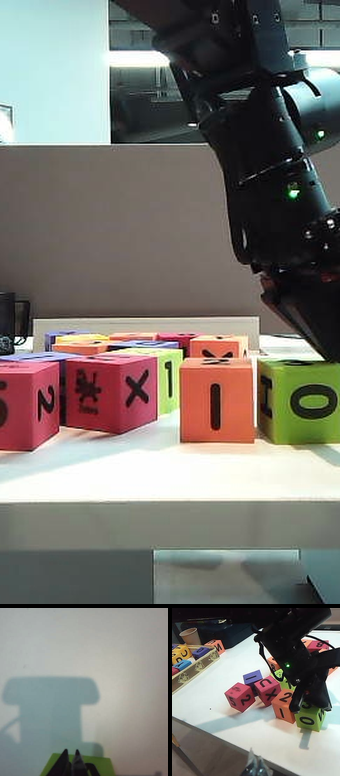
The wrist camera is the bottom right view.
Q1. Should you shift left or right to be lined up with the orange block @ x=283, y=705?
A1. right

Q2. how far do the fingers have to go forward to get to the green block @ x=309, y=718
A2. about 24.0cm

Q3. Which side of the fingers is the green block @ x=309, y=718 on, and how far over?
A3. right 7.3cm

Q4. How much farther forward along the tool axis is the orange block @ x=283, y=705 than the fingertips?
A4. about 27.7cm

